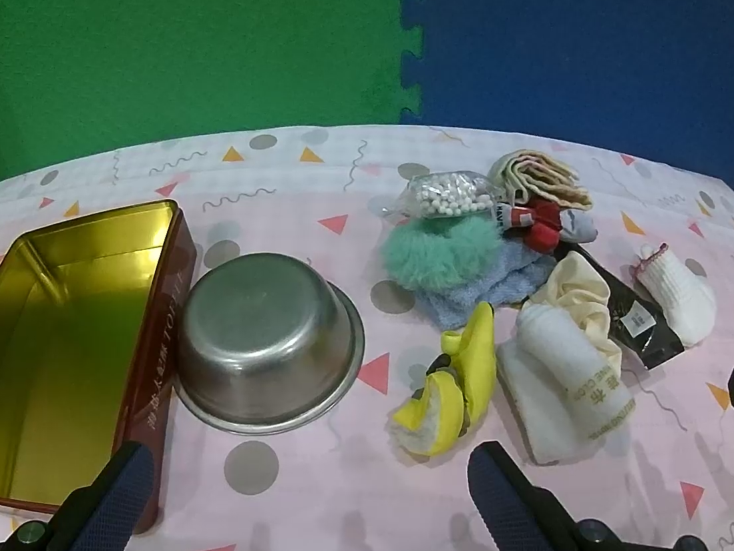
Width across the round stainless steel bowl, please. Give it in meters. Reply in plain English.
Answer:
0.114 m
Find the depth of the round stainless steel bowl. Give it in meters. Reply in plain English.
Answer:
Roughly 0.220 m from the viewpoint.
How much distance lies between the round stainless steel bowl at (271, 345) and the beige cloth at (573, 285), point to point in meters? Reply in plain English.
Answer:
Roughly 0.194 m.
